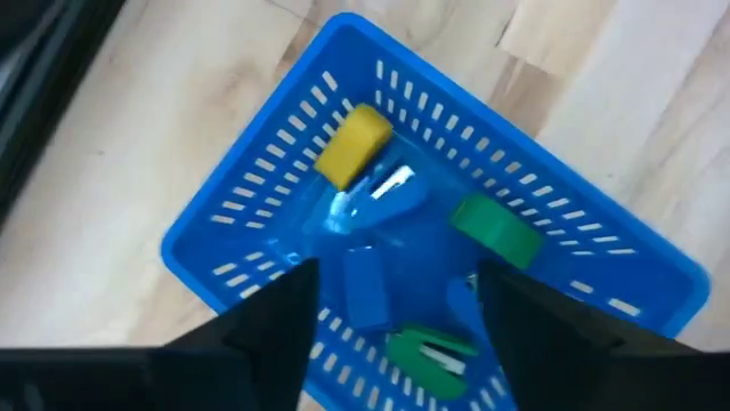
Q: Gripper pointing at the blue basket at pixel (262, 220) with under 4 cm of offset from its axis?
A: No.
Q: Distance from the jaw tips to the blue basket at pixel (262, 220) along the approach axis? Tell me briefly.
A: Approx. 6.4 cm.
